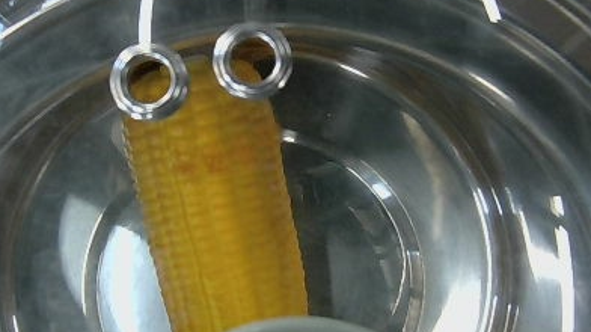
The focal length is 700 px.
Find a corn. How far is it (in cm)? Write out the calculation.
Location: (207, 165)
Opposite edges: (146, 217), (285, 184)
Apparent span = √((285 - 146)² + (217 - 184)²) = 143 px
Real span ≈ 4.7 cm
Depth = focal length · real span / apparent span = 700 · 4.7 / 143 = 23.0 cm
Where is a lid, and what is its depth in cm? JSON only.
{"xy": [428, 171], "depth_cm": 26.6}
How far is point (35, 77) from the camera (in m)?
0.173
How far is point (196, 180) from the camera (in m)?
0.213
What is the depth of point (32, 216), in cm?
23.4
